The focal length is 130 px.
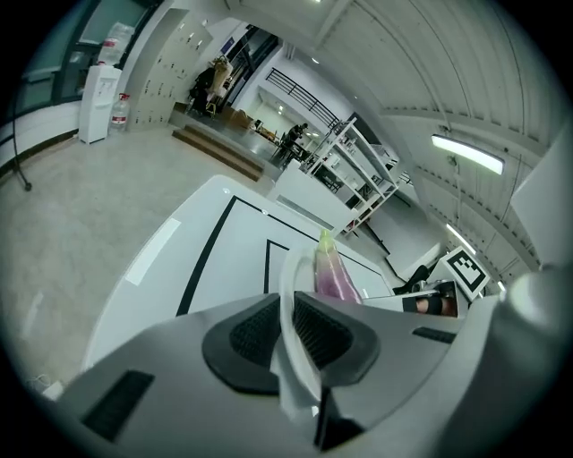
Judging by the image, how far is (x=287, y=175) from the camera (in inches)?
16.42

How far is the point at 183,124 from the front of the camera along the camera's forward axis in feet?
5.627

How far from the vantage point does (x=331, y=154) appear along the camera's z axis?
2323 mm

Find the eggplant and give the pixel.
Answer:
(333, 275)

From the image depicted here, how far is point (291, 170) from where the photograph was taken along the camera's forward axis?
0.408m

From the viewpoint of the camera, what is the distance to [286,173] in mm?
411

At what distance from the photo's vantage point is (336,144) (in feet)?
6.789

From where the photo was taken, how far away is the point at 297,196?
470 millimetres

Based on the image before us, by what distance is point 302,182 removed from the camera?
443 millimetres
